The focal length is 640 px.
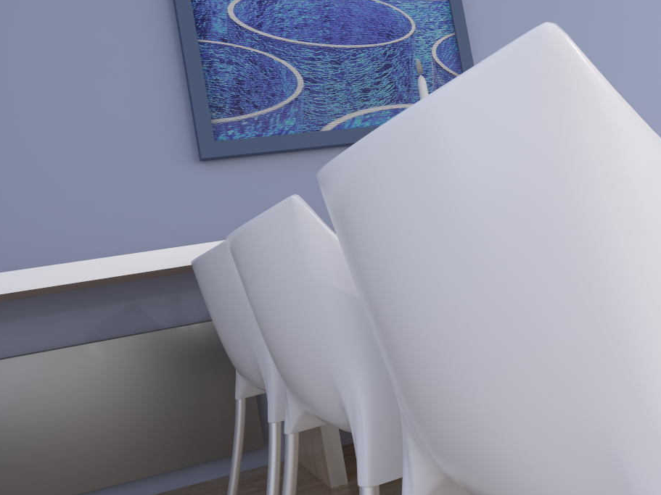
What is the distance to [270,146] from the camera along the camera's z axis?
252 cm

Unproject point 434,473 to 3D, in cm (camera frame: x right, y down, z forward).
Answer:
(12, 26, 75)

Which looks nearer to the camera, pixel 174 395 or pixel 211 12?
pixel 174 395

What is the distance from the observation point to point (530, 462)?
48cm

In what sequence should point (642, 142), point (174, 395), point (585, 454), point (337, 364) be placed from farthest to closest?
point (174, 395) → point (337, 364) → point (585, 454) → point (642, 142)

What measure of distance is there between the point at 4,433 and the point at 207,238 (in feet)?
3.16

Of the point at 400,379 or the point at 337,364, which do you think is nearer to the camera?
the point at 400,379

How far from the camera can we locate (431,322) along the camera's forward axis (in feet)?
1.69

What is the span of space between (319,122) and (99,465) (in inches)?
59.6

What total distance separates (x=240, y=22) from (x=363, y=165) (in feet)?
7.21

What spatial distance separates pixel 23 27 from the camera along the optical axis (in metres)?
2.34

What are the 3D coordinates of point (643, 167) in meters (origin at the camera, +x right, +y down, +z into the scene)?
(0.19, -0.05, 0.39)

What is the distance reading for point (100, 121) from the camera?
94.2 inches

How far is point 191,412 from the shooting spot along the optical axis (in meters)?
2.31

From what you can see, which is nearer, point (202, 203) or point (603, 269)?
point (603, 269)

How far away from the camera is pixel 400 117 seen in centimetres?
47

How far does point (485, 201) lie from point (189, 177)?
2.15 metres

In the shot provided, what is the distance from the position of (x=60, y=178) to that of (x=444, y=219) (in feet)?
7.07

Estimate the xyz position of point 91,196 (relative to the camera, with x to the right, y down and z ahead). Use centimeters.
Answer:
(-88, -19, 235)

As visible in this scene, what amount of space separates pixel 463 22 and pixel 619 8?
957mm

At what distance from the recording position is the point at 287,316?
1.00 m

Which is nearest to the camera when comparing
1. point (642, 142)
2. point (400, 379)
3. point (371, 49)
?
point (642, 142)

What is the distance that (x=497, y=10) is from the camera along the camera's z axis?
3006 millimetres
